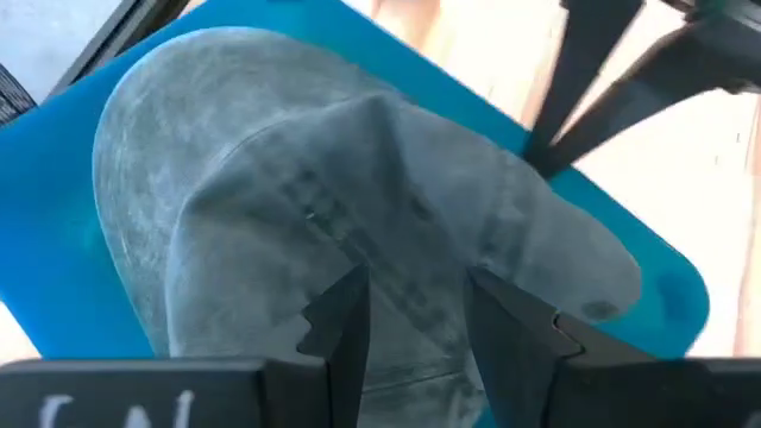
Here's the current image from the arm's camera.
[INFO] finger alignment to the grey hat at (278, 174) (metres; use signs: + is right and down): (-0.051, -0.020)
